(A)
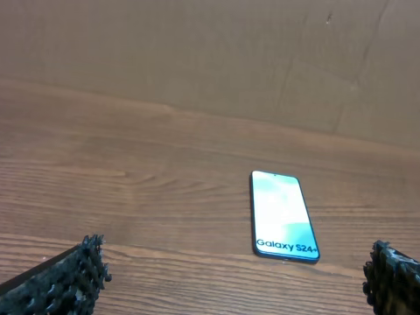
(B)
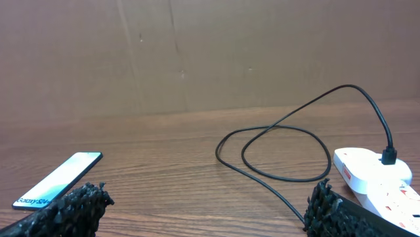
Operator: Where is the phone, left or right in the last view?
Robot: left
